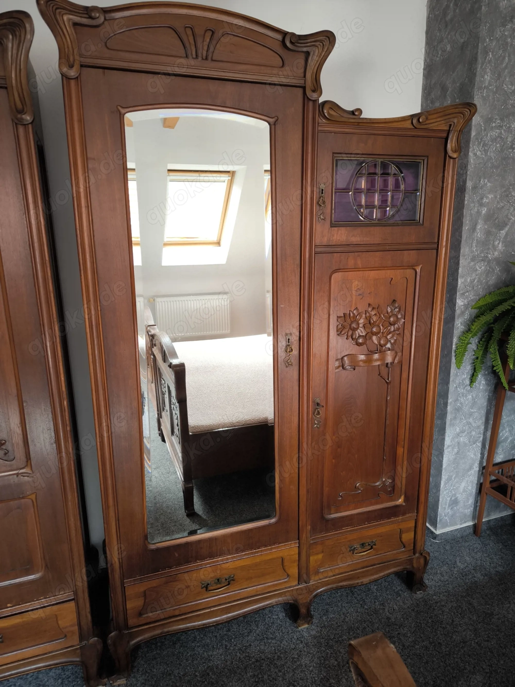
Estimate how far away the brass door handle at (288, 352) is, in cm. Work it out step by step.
Edges: (289, 333), (287, 367)
Physical size ≈ 11.7 cm
Apparent size = √((289 − 287)² + (367 − 333)²) = 34 px
Focal length ≈ 480 px
Depth = focal length × physical size ÷ apparent size = 480 × 11.7 ÷ 34 = 165.2 cm
